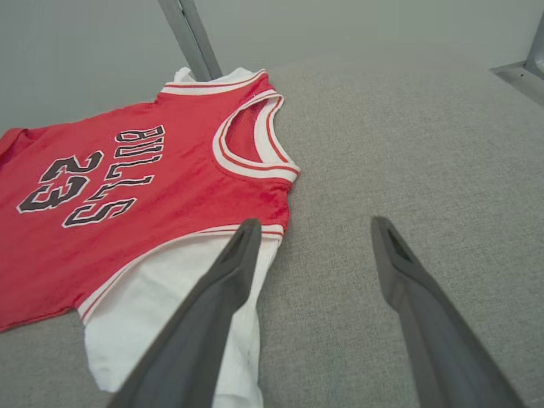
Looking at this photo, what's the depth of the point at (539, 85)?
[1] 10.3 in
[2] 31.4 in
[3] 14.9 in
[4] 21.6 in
2
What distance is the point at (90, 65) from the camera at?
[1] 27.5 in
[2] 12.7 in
1
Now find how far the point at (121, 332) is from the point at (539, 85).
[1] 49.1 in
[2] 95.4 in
1
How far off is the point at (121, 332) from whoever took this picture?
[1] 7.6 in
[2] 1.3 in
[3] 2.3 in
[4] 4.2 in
1
